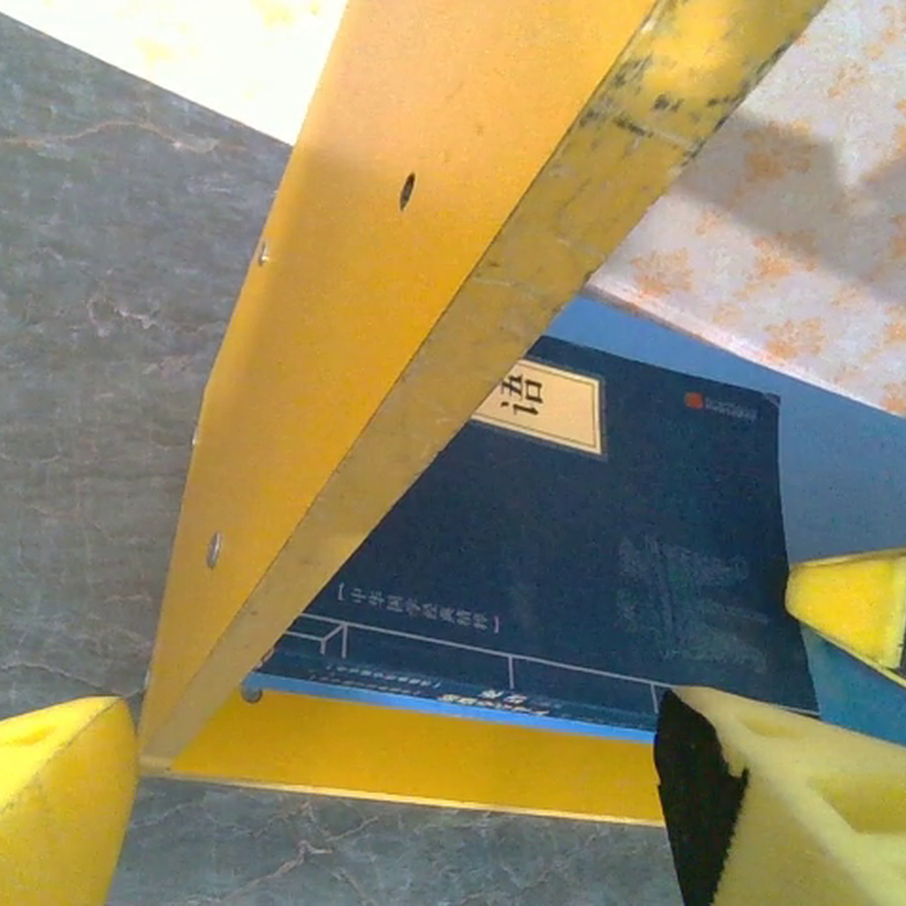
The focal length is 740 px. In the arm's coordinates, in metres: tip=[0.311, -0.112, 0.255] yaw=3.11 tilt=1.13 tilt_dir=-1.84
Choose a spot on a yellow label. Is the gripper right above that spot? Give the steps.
Yellow label: pixel (552, 404)
Spot straight below the gripper: (112, 896)
Error right in the picture ~ 0.094 m
Error up in the picture ~ 0.139 m
Picture right, in the arm's axes = (cos(yaw), sin(yaw)) = (cos(3.11), sin(3.11)) = (-1.000, 0.032)
Picture up, in the arm's axes = (-sin(yaw), cos(yaw)) = (-0.032, -1.000)
Move = error right * picture right + error up * picture up = 0.094 * (-1.000, 0.032) + 0.139 * (-0.032, -1.000) = (-0.098, -0.136) m
Goal = tip + move = (0.311, -0.112) + (-0.098, -0.136) = (0.213, -0.248) m
Distance to move = sqrt((-0.098)**2 + (-0.136)**2) = 0.168 m
Lined up (within 0.02 m)? 0.168 >= 0.02, so no
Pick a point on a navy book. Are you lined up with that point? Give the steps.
Navy book: pixel (580, 561)
Spot straight below the gripper: (112, 896)
Error right in the picture ~ 0.099 m
Error up in the picture ~ 0.082 m
Picture right, in the arm's axes = (cos(yaw), sin(yaw)) = (cos(3.11), sin(3.11)) = (-1.000, 0.032)
Picture up, in the arm's axes = (-sin(yaw), cos(yaw)) = (-0.032, -1.000)
Move = error right * picture right + error up * picture up = 0.099 * (-1.000, 0.032) + 0.082 * (-0.032, -1.000) = (-0.102, -0.079) m
Goal = tip + move = (0.311, -0.112) + (-0.102, -0.079) = (0.209, -0.191) m
Distance to move = sqrt((-0.102)**2 + (-0.079)**2) = 0.129 m
Lined up (within 0.02 m)? 0.129 >= 0.02, so no
